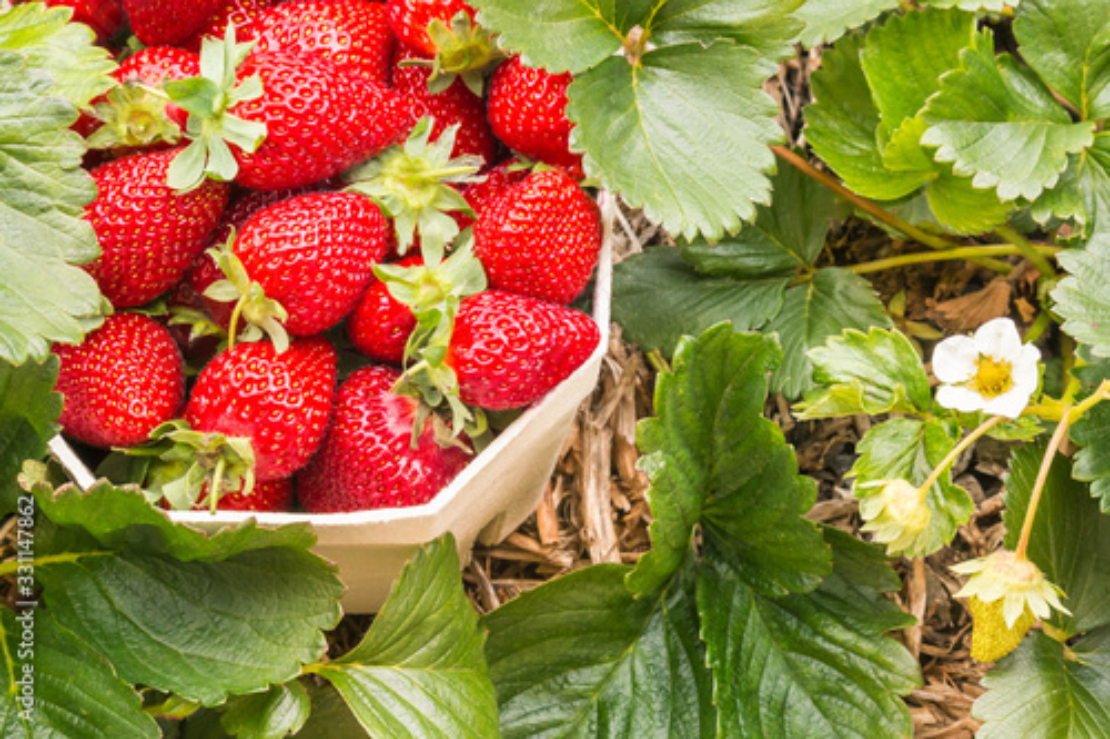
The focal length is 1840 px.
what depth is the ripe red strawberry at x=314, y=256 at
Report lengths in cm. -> Somewhere near 49.9 centimetres.
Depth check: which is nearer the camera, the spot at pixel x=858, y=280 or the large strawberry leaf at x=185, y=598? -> It's the large strawberry leaf at x=185, y=598.
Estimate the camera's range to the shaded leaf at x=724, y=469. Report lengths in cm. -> 53.9 centimetres, roughly.
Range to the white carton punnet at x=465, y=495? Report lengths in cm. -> Looks like 51.2 centimetres.
